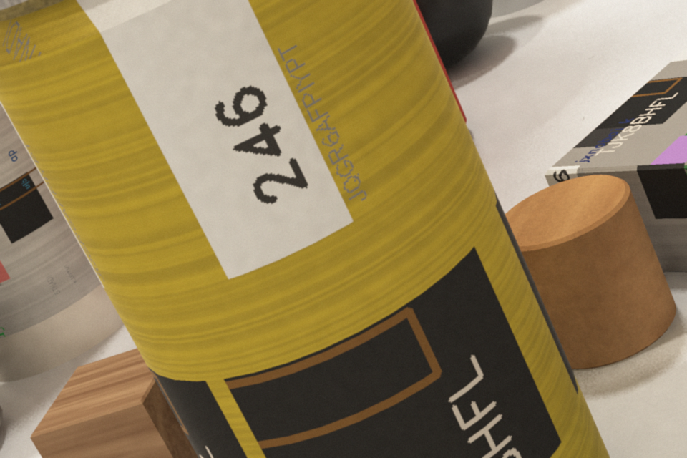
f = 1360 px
Tell me: the cylinder seen at column 594, row 268 or the point at column 224, row 278, which is nearer the camera?

The point at column 224, row 278.

The point at column 325, row 332 vs the point at column 586, row 232: is the first one farther from the camera? Reply YES or NO.

NO.

Which is nearer to the camera, would you say: the point at column 406, row 42 or the point at column 600, row 413?

The point at column 406, row 42.

